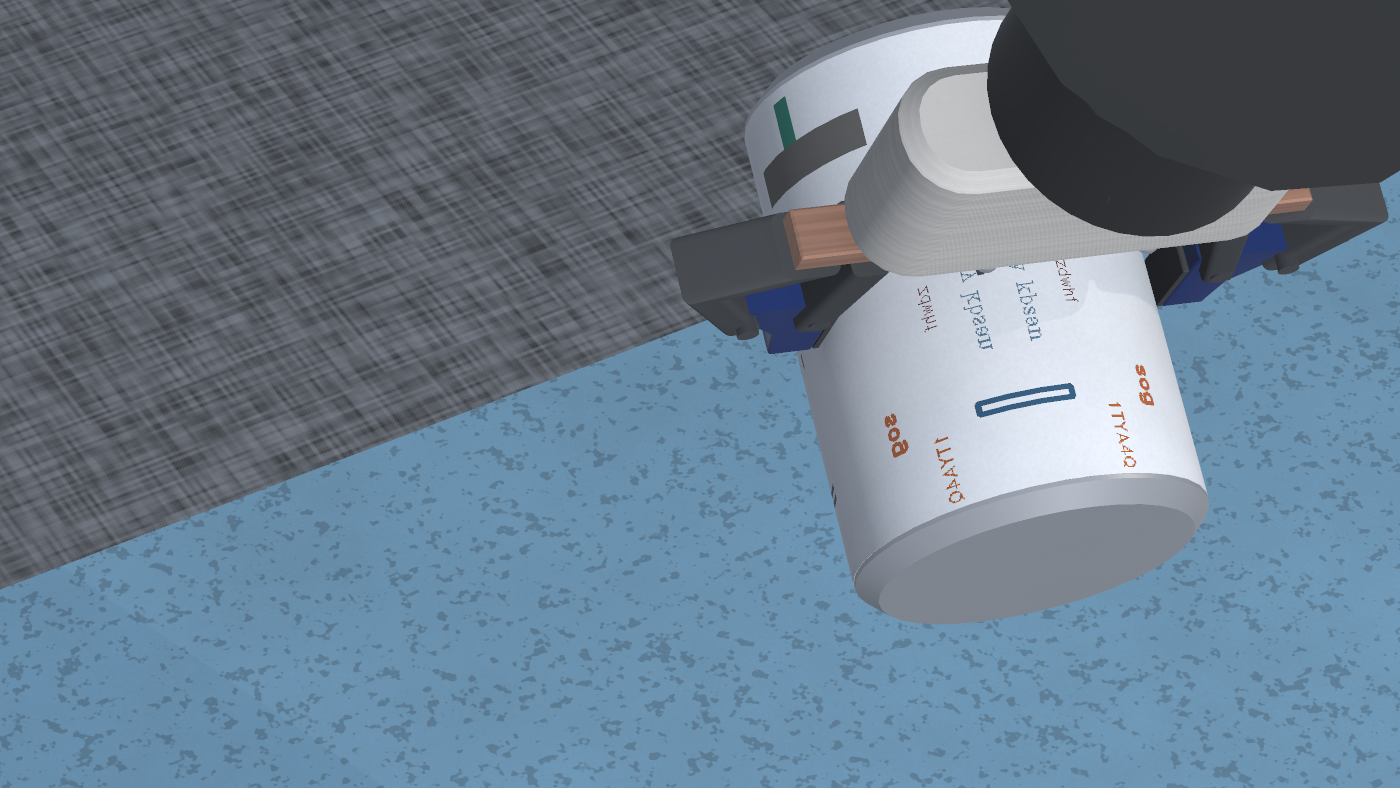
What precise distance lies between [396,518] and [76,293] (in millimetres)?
1275

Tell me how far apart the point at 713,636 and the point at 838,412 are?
0.154 metres

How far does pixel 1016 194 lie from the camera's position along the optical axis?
0.946 metres

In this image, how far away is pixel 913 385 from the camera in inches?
39.59

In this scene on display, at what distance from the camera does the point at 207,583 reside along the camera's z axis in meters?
1.172

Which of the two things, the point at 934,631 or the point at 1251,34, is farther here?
the point at 934,631

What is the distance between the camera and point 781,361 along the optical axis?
1234 mm

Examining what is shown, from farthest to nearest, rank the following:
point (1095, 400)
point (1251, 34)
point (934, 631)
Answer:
1. point (934, 631)
2. point (1095, 400)
3. point (1251, 34)

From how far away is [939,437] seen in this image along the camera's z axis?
100.0 cm

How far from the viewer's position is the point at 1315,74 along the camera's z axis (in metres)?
0.821

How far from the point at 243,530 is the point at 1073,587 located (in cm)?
23.1

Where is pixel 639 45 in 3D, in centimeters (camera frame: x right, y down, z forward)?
(-3.1, -17.9, 259.5)

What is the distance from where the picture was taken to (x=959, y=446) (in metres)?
0.998

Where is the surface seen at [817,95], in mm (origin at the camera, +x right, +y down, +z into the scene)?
(24, -61, 1030)

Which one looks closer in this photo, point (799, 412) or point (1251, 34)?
point (1251, 34)

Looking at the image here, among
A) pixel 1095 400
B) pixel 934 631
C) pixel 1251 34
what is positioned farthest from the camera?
pixel 934 631

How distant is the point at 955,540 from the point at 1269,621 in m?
0.191

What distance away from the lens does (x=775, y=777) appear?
113.0 centimetres

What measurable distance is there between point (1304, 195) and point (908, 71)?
3.30 inches

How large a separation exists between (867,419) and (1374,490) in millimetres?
231

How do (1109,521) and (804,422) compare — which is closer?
(1109,521)

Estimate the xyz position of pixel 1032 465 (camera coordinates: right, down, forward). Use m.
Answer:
(0.065, 0.014, 0.994)

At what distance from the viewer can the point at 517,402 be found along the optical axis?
1.221m
